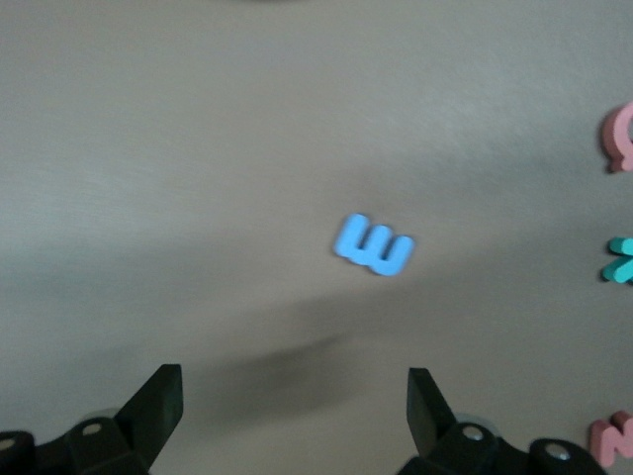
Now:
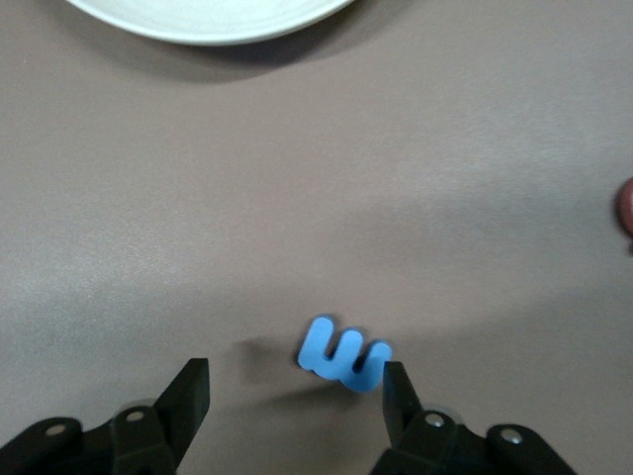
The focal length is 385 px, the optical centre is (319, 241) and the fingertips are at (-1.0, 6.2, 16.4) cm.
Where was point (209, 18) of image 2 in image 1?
out of view
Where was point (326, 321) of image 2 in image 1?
[359, 216]
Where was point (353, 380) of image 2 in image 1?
[381, 265]
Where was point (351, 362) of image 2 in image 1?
[380, 251]
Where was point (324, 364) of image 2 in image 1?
[356, 252]
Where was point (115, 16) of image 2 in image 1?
out of view
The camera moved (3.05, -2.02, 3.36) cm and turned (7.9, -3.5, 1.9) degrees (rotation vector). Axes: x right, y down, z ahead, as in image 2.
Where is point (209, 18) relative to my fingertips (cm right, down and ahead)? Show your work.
Match in image 1: out of view, so can't triangulate
Depth by eye ≈ 16.6 cm
Right of the camera ≈ -4.8 cm
Down from the camera ≈ -9.8 cm
Offset = (right, down, depth) − fingertips = (-4.8, -9.8, 16.6) − (-1.0, 6.2, 16.4) = (-3.8, -16.0, 0.2) cm
Between the fingers? no
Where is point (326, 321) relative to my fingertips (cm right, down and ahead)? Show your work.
Match in image 1: (359, 216)
Lens distortion: small
With the camera's turn undone = (359, 216) rotated by (-7.9, 3.5, -1.9) degrees = (383, 267)
Disparity in x = 383 − 326 = 57 px
Pixels from centre = 383 − 319 = 64 px
Depth = (focal length × move right − pixels from centre × move ahead) / disparity = (385 × 3.05 − 64 × 3.36) / 57 = (1174.25 − 215.04) / 57 = 959.21 / 57 = 16.8 cm
Right of the camera = (x − centre x) × depth / focal length = (326 − 319) × 16.8 / 385 = 0.3 cm
Down from the camera = (y − centre y) × depth / focal length = (321 − 241) × 16.8 / 385 = 3.5 cm
Offset = (right, down, depth) − fingertips = (0.3, 3.5, 16.8) − (-1.0, 6.2, 16.4) = (1.3, -2.7, 0.4) cm
Between the fingers? no
